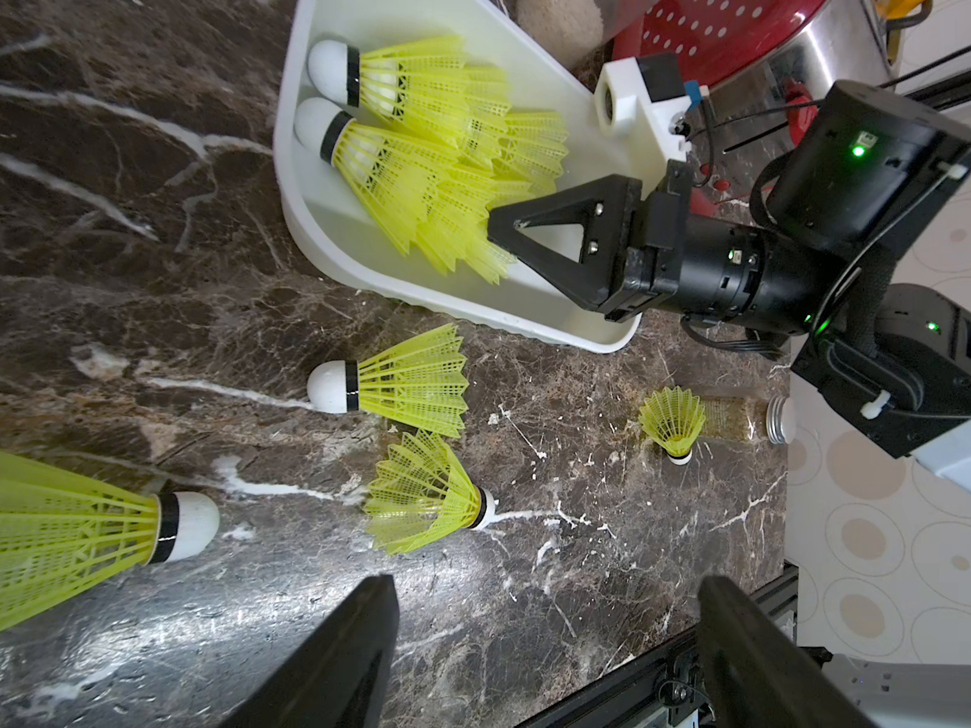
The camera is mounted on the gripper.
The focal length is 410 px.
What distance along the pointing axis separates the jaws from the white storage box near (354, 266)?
11.4 centimetres
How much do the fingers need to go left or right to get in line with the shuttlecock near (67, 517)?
16.3 centimetres to the left
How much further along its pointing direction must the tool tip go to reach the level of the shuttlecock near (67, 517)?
4.0 centimetres
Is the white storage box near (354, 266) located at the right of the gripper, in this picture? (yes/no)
no
